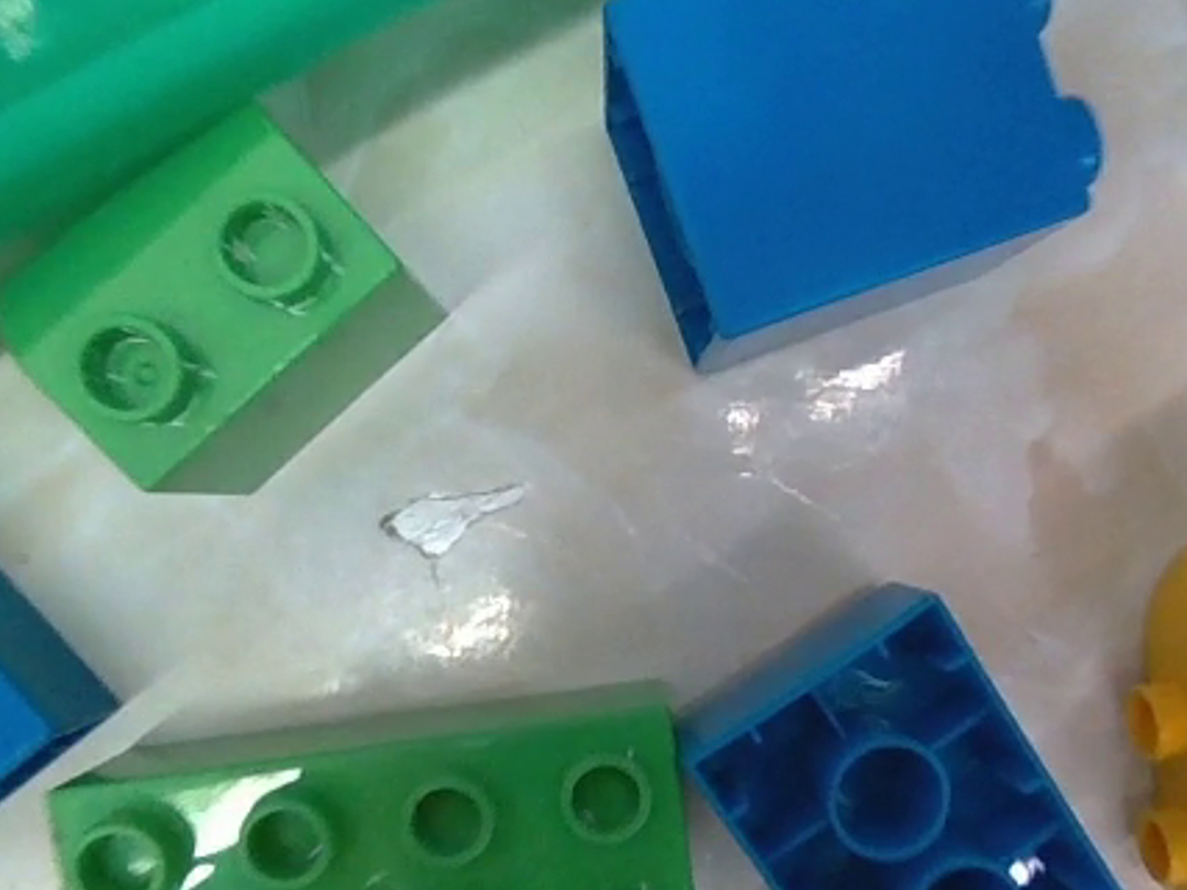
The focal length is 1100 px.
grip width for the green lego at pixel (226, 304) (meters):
0.031
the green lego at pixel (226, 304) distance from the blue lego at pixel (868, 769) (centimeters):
8.0
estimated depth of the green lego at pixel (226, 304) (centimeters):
9.8
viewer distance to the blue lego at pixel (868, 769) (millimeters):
124
